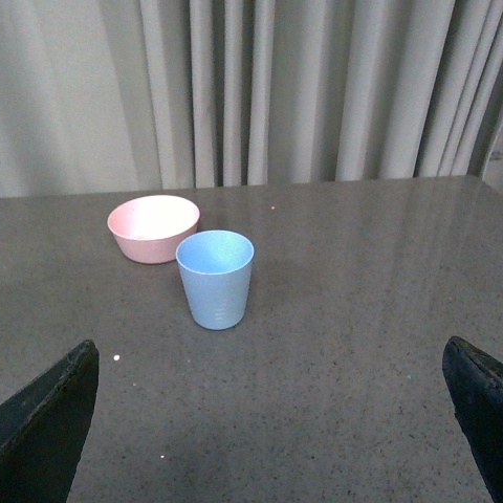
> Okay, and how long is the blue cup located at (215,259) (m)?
About 0.103 metres
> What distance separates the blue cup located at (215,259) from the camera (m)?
About 0.450 metres
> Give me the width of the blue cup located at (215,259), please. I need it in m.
About 0.065 metres
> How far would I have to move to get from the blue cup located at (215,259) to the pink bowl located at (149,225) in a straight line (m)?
About 0.182 metres
